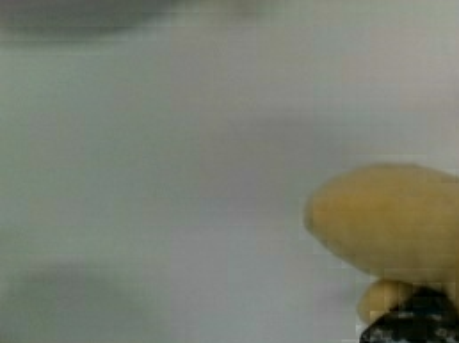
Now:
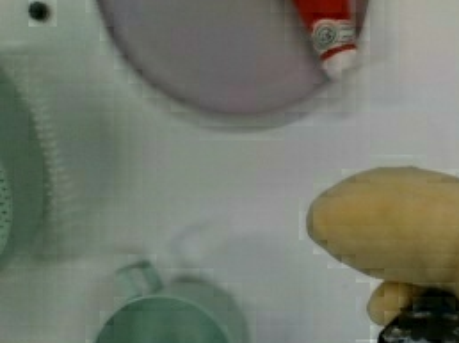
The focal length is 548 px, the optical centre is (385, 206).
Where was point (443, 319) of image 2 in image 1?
on the gripper
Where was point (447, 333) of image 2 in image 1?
on the gripper
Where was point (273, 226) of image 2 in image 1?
[175, 262]
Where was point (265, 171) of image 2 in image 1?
[168, 144]
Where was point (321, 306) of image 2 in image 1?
out of view
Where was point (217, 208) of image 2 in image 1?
[61, 221]
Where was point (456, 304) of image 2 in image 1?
on the gripper
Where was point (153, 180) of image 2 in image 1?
out of view
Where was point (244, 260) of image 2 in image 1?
[107, 336]
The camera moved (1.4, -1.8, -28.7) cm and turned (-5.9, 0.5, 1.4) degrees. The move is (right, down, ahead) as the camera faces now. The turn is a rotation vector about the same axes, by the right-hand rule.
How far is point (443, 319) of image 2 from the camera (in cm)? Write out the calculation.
Same point in image 1: it moves with the camera, so can't triangulate
Depth by eye ~ 13.5 cm
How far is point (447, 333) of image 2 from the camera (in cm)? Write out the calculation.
Same point in image 1: it moves with the camera, so can't triangulate
Depth by eye ~ 12.4 cm
